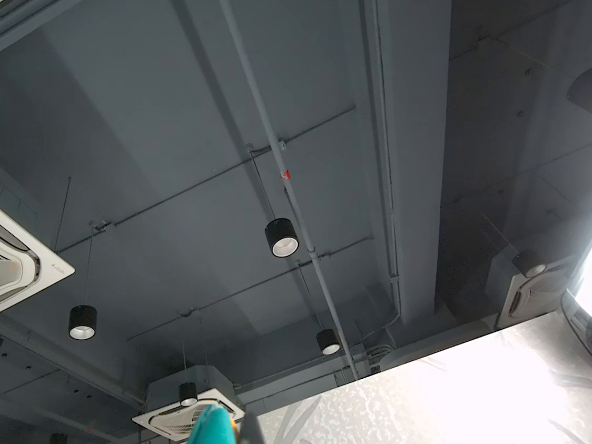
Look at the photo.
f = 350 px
(1) does the surface at column 428, row 160 sit closer to the lens than the surface at column 450, row 440 does
a: No
b: Yes
Solution: a
(2) depth from camera for the surface at column 17, row 288
a: 3.61 m
b: 1.73 m
Solution: b
(3) How far is the surface at column 450, row 440 to the surface at column 524, row 13?
a: 6.62 m
b: 3.04 m
Solution: b
